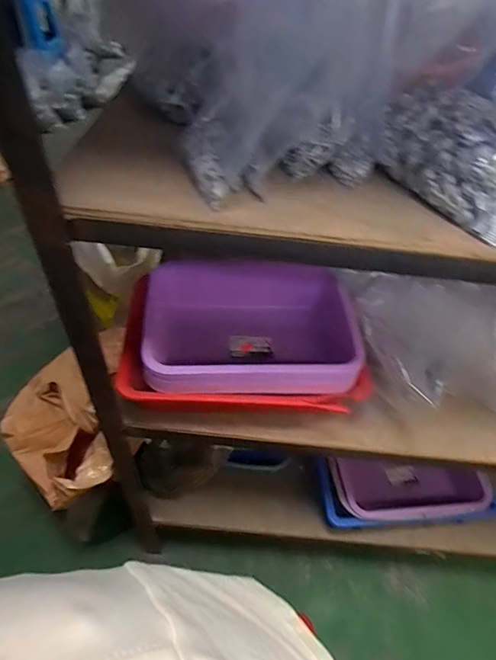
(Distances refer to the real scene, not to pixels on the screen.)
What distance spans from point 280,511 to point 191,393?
55.3 centimetres

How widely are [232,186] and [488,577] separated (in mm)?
1180

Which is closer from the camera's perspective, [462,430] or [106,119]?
[106,119]

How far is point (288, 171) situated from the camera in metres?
0.48

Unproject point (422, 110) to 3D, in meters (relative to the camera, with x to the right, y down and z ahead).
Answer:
(0.193, -0.243, 0.499)

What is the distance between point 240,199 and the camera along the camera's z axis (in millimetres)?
433

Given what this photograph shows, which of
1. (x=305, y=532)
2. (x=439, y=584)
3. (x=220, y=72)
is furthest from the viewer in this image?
(x=439, y=584)

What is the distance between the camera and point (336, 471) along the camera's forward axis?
0.94m

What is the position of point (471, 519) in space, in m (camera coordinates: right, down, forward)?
(0.477, 0.406, 0.961)

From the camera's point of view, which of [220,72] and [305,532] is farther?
[305,532]

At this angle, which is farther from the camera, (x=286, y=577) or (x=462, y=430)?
(x=286, y=577)

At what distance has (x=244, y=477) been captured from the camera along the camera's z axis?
3.526ft

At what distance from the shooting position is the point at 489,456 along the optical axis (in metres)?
0.69

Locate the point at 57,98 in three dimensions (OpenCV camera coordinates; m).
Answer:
(-1.055, -1.283, 2.490)

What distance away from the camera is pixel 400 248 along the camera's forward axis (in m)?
0.41

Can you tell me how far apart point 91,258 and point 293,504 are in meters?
0.76

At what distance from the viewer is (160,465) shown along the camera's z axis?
995 mm

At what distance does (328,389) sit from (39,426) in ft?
1.98

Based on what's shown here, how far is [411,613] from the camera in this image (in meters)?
1.05

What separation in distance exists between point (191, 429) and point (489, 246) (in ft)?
1.56

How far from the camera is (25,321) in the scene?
166.7 centimetres

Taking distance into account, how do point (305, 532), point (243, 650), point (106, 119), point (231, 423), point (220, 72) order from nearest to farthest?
point (243, 650) → point (220, 72) → point (106, 119) → point (231, 423) → point (305, 532)

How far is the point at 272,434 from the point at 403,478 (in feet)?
1.69
